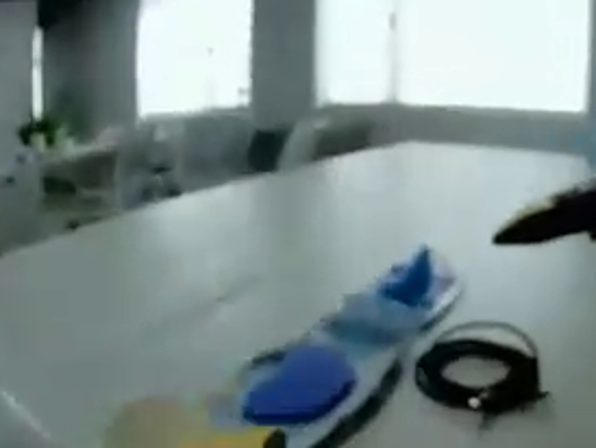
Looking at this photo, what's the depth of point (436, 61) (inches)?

Estimated at 97.7 inches.

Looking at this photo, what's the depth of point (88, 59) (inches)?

Estimated at 201.4 inches.

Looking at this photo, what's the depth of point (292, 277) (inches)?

Estimated at 25.4 inches.

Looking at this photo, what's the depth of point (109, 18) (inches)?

Estimated at 182.4 inches.

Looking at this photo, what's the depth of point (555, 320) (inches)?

Estimated at 17.5 inches.

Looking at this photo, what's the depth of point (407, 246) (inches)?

Estimated at 28.8 inches.

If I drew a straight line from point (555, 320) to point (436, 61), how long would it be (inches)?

It comes to 92.4 inches.

